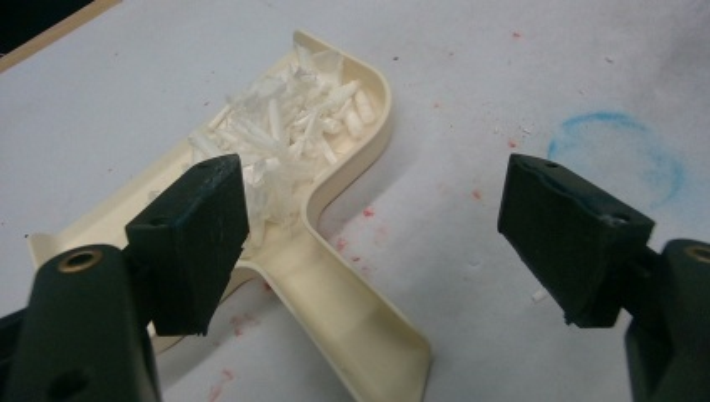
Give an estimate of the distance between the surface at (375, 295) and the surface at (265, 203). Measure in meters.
0.057 m
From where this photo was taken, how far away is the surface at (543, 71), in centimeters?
17.3 cm
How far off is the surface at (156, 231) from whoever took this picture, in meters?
0.070 m
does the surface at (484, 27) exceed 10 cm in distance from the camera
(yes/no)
Yes
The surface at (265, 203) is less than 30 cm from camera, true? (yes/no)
Yes
